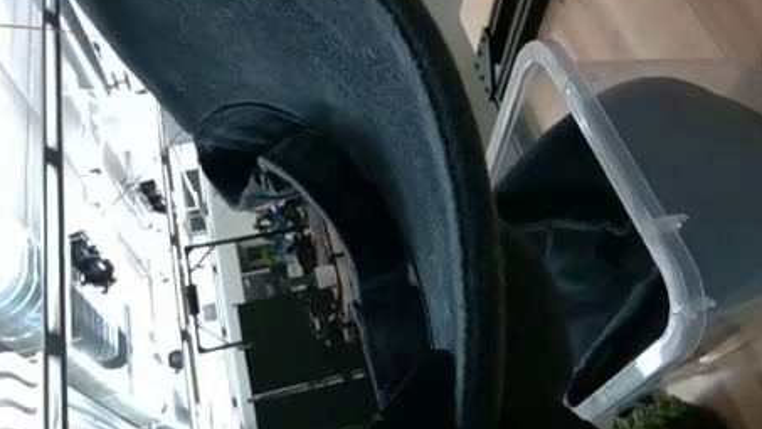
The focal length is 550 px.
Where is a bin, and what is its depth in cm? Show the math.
Location: (759, 221)
Opposite edges: (586, 62), (736, 319)
Apparent size = sqrt((736 - 586)**2 + (319 - 62)**2) = 298 px
Physical size ~ 14.8 cm
Depth = focal length * physical size / apparent size = 550 * 14.8 / 298 = 27.3 cm
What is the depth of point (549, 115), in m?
0.332
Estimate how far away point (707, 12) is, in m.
0.358
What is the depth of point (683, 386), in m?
0.462
